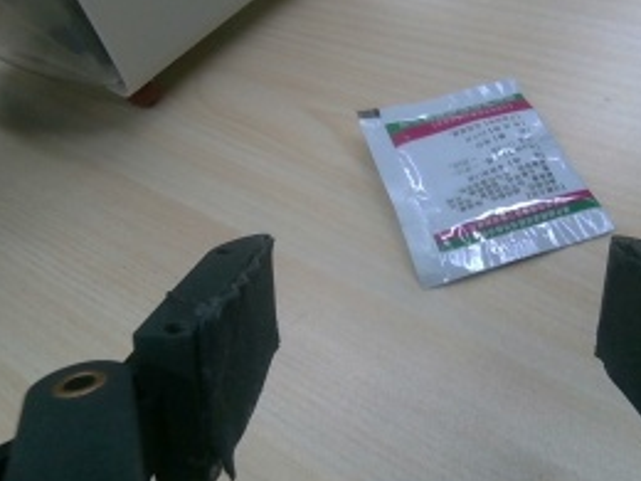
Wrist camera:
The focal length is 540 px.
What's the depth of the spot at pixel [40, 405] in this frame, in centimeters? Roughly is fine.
Around 7 cm.
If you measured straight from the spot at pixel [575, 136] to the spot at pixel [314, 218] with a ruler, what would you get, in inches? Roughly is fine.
Around 4 in.
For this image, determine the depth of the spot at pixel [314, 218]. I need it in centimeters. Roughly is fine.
Around 20 cm.
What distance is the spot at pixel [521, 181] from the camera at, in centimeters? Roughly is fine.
Around 18 cm.
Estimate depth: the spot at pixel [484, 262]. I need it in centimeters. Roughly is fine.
Around 17 cm.
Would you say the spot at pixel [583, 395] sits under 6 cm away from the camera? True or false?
False.
